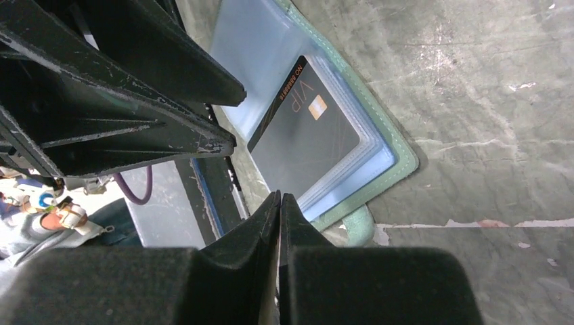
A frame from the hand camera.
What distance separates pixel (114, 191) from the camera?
About 0.990 meters from the camera.
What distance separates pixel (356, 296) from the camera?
About 0.030 meters from the camera.
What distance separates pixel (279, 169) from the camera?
About 0.184 meters from the camera.
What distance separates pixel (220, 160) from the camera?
About 0.271 meters from the camera.
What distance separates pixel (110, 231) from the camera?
About 0.946 meters from the camera.
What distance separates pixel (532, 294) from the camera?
About 0.112 meters from the camera.
